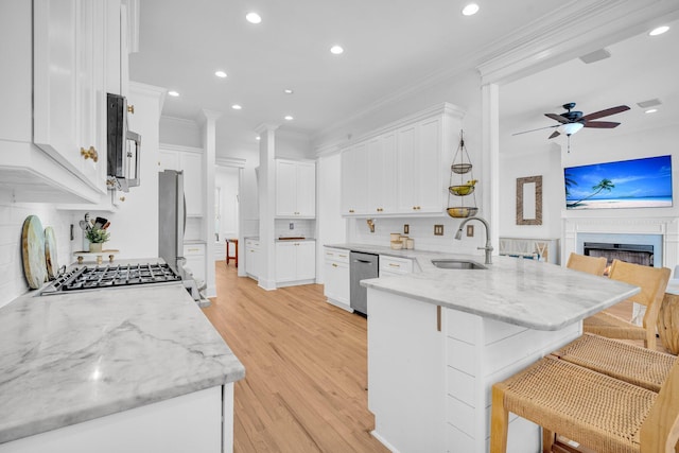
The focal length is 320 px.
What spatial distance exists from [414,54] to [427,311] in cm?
283

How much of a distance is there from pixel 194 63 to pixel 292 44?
1.19 metres

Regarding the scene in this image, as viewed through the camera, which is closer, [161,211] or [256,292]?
[161,211]

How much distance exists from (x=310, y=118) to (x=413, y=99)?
6.33 feet

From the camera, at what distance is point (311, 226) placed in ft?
21.2

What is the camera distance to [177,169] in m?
4.96

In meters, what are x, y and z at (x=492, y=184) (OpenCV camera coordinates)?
(1.49, -0.41, 3.07)

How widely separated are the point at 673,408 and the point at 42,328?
180cm

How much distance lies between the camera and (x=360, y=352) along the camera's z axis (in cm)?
289

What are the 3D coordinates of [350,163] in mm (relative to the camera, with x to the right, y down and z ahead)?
(162, -908, 4586)

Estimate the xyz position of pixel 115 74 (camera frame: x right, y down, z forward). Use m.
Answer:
(-1.06, -0.72, 1.49)

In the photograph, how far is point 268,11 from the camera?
8.54 feet

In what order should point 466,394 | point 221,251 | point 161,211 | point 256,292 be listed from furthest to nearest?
point 221,251 → point 256,292 → point 161,211 → point 466,394

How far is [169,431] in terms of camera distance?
69 cm

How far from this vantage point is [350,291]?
413cm

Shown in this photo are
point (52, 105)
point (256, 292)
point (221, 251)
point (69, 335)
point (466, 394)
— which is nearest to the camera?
point (52, 105)

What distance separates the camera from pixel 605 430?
2.98 ft

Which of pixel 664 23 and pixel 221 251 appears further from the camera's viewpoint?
pixel 221 251

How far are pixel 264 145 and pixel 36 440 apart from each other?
541 cm

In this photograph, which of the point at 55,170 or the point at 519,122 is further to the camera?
the point at 519,122

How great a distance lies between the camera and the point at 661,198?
5297mm

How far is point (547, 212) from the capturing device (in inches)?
283

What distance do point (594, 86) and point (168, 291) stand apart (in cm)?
517
